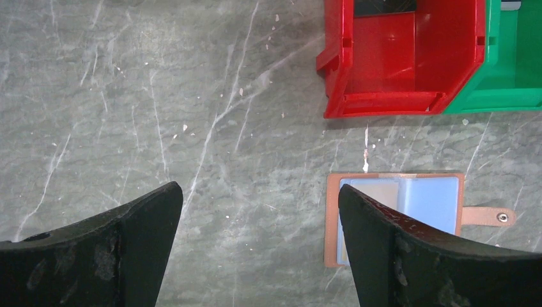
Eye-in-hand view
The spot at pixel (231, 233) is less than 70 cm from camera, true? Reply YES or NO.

YES

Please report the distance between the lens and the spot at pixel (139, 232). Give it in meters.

~0.100 m

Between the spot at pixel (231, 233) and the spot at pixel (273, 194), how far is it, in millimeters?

~61 mm

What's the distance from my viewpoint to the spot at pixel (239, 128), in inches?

~11.2 in

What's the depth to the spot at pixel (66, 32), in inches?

~10.2 in

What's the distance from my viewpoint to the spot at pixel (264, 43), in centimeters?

~27.9 cm

